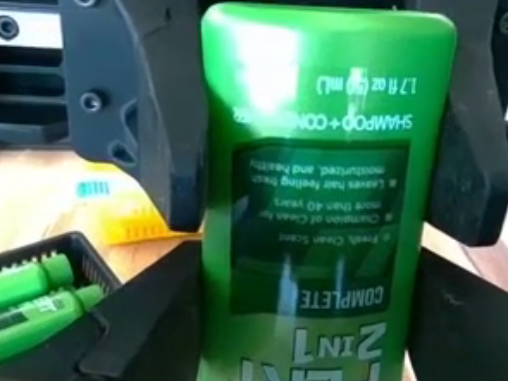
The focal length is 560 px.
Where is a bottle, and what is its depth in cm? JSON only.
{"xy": [322, 212], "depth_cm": 7.8}
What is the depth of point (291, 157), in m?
0.077
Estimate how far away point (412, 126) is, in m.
0.078
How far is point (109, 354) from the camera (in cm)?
6.4
